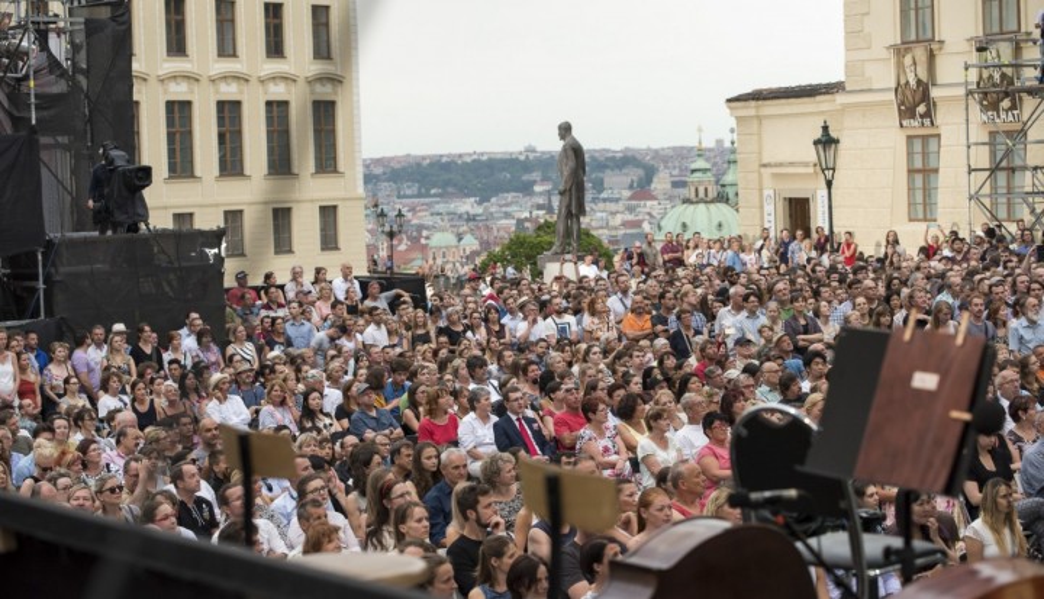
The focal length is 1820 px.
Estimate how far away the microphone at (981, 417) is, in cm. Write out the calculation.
Edge pixels: (950, 415), (1006, 415)
Actual size across the line of sight ≈ 11.6 cm
Size in the image = 1006 - 950 = 56 px
Depth = focal length · actual size / size in the image = 1820 · 11.6 / 56 = 377.0 cm
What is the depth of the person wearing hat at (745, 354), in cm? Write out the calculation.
Edge pixels: (740, 337), (740, 370)
Actual size across the line of sight ≈ 29.5 cm
Size in the image = 370 - 337 = 33 px
Depth = focal length · actual size / size in the image = 1820 · 29.5 / 33 = 1627.0 cm
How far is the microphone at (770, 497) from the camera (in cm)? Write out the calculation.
Edge pixels: (727, 499), (804, 497)
Actual size across the line of sight ≈ 17.5 cm
Size in the image = √((804 - 727)² + (499 - 497)²) = 77 px
Depth = focal length · actual size / size in the image = 1820 · 17.5 / 77 = 413.6 cm
